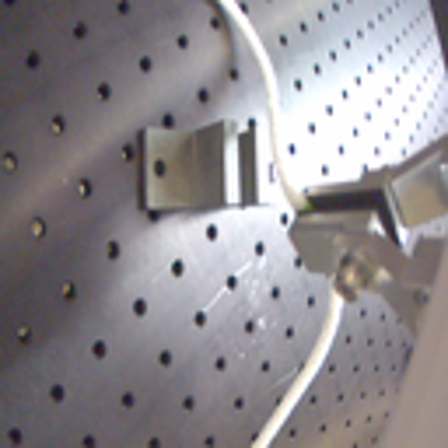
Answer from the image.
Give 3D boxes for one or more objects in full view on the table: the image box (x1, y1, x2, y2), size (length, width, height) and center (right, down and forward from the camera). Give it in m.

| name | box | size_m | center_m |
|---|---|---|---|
| silver metal bracket | [144, 122, 273, 210] | [0.054, 0.029, 0.028] | [-0.008, -0.020, 0.173] |

